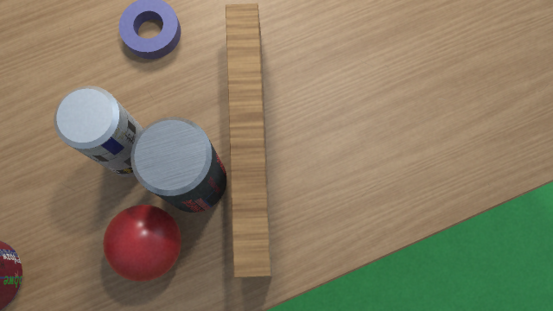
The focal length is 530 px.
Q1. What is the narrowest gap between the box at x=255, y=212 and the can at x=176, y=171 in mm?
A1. 10

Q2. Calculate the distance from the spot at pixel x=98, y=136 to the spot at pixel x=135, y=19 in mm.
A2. 198

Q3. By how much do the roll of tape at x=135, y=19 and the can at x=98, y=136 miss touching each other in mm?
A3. 79

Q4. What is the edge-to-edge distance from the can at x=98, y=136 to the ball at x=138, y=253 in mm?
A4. 36

